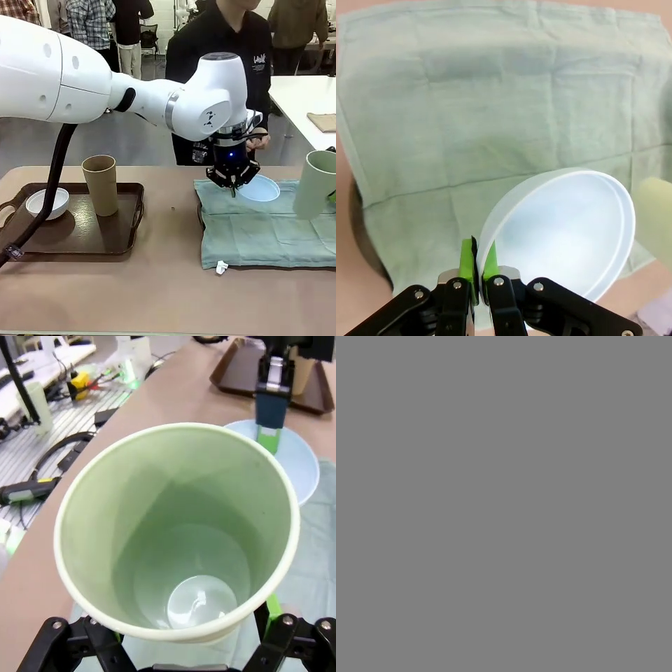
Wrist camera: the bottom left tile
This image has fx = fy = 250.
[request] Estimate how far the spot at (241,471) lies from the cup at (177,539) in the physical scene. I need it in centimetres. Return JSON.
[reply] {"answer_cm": 6.6}
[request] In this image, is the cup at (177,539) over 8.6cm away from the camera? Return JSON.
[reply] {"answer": true}
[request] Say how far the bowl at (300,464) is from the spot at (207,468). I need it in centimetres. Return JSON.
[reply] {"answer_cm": 16.3}
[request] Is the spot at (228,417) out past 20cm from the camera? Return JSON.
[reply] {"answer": true}
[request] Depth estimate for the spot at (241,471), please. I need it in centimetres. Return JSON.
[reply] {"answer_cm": 10.9}
